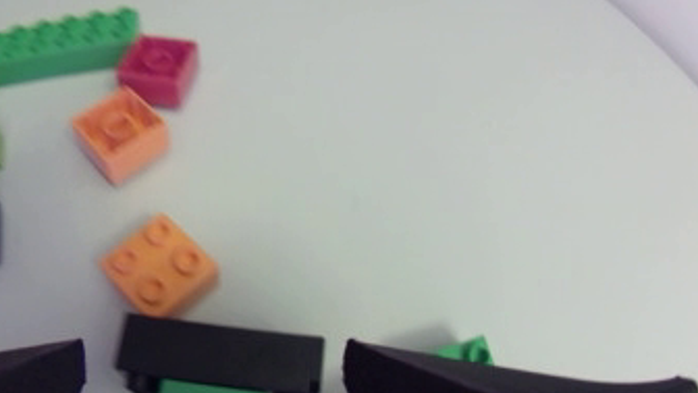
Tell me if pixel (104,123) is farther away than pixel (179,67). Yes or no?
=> no
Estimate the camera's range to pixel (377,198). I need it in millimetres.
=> 214 millimetres
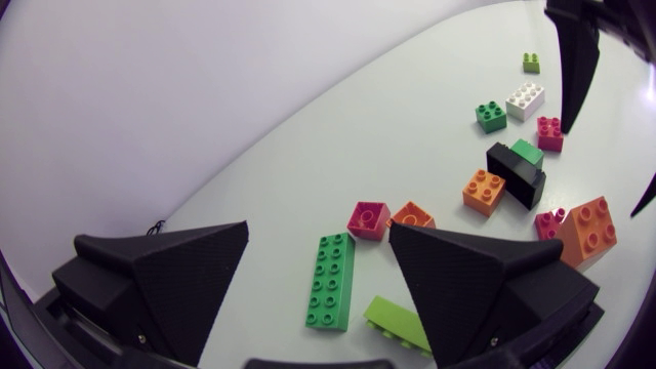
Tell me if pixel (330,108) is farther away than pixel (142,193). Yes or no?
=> no
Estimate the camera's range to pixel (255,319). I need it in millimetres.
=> 214 millimetres
